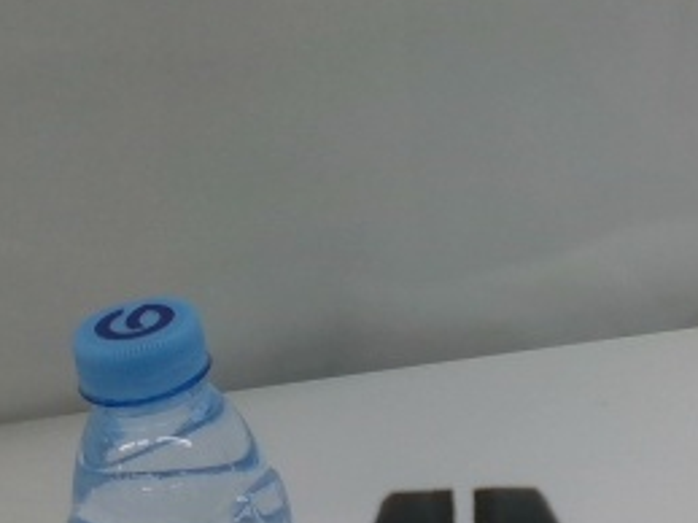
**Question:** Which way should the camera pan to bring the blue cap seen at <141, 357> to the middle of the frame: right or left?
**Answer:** left

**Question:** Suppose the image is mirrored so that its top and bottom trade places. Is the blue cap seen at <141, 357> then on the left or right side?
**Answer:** left

